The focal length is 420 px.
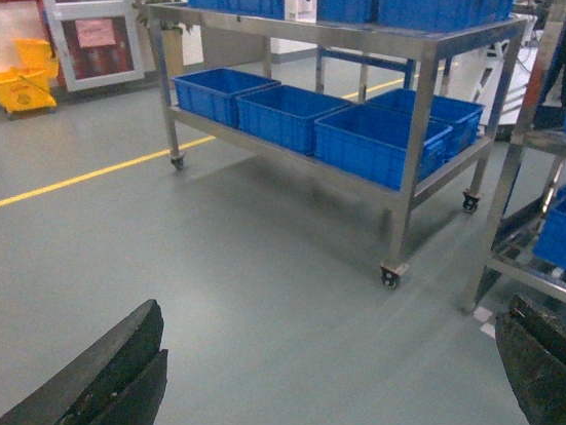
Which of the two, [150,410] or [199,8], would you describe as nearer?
[150,410]

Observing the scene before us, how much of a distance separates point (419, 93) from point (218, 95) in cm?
104.7

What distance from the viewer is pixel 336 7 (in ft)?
5.172

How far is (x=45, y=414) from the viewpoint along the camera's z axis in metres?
0.069

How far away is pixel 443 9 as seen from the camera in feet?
4.362

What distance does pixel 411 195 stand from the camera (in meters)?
1.361

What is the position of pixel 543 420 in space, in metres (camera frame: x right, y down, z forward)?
(0.055, 0.044, 0.085)

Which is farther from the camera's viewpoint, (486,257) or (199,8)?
(199,8)

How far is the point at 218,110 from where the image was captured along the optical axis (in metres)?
1.993

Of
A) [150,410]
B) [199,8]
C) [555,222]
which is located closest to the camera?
[150,410]

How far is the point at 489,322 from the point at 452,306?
5.25 inches

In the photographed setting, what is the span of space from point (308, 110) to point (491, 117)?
0.827m

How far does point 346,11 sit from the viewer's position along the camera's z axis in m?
1.556

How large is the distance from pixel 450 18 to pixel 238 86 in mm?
1247

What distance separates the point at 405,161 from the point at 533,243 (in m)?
0.618

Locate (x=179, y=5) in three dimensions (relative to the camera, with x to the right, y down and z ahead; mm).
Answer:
(-499, -1003, 2022)

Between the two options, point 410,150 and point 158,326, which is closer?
point 158,326

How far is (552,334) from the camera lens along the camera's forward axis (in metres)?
0.084

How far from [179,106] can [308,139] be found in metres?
0.899

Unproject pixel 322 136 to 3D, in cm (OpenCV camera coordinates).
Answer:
(15.1, -29.3, 159.0)

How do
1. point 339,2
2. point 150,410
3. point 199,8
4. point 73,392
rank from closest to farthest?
point 73,392 < point 150,410 < point 339,2 < point 199,8

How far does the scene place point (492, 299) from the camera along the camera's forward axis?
1.513 metres

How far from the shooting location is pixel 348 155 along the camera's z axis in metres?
1.533
